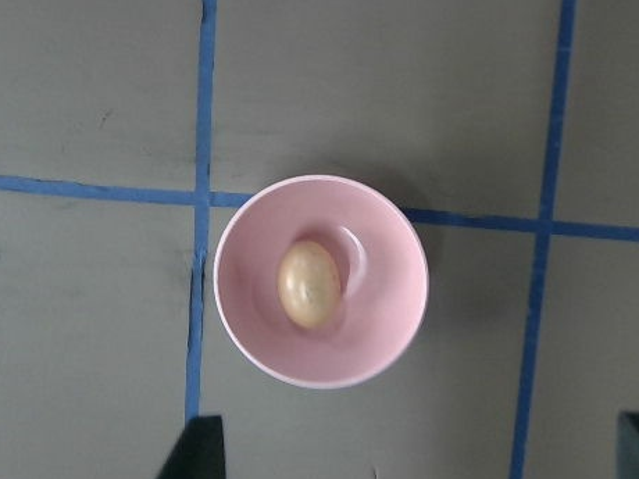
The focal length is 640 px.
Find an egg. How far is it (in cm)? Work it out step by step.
Position in the image: (309, 283)
Edge pixels: (308, 240), (308, 328)
Size in the image = 328 − 240 = 88 px
True size ≈ 6.2 cm
Depth = focal length × true size / size in the image = 640 × 6.2 / 88 = 45.1 cm
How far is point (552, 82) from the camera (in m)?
0.44
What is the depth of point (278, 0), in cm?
44.5
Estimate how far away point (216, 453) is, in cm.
13.9
